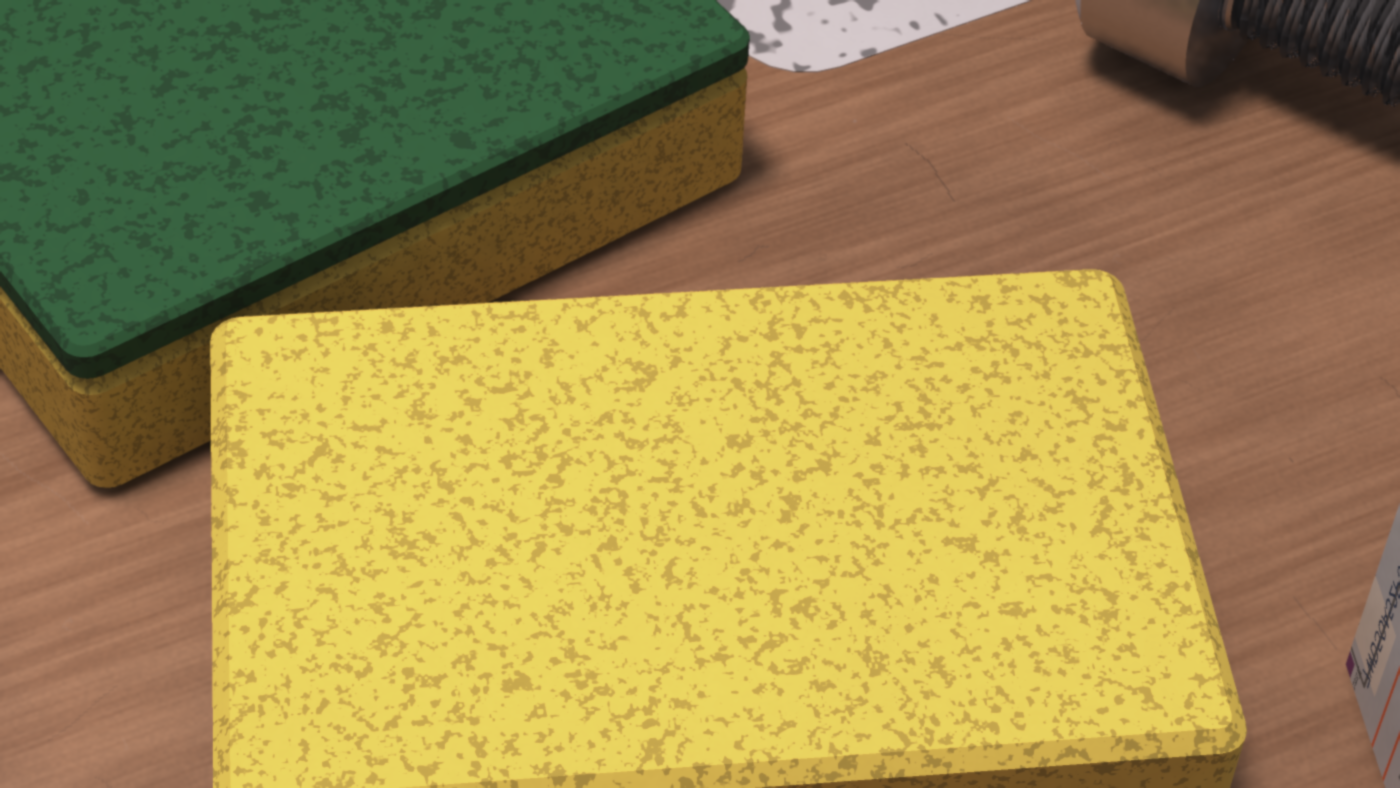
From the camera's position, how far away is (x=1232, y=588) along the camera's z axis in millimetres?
383

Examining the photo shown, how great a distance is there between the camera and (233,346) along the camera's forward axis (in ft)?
1.190

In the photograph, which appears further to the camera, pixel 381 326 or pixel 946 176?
pixel 946 176

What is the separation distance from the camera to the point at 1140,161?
1.423 ft

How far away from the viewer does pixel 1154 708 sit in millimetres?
332

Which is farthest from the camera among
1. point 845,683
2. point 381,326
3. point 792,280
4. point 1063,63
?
point 1063,63

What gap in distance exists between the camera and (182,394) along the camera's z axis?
0.380 m

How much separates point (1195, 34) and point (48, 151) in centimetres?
16.1

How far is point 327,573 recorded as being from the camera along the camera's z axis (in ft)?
1.116

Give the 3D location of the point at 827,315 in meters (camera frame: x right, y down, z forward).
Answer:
(0.016, -0.010, 0.370)

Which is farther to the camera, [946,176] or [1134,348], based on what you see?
[946,176]

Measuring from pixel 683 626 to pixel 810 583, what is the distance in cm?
1.6

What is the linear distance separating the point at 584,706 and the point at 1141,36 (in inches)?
5.99

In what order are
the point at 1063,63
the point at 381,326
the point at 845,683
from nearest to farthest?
1. the point at 845,683
2. the point at 381,326
3. the point at 1063,63

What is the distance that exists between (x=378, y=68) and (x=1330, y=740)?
152 mm

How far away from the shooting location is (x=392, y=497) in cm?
34.8

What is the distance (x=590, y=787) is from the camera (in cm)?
32.4

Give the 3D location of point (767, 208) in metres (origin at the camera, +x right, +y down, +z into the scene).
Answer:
(0.010, -0.026, 0.425)

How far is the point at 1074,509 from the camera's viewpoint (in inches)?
13.80

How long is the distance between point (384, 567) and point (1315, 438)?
0.133 m

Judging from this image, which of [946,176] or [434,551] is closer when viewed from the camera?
[434,551]

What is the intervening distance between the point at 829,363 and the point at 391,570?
0.061 meters

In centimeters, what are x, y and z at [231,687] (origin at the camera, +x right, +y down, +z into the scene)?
(-5.2, 3.2, 32.9)
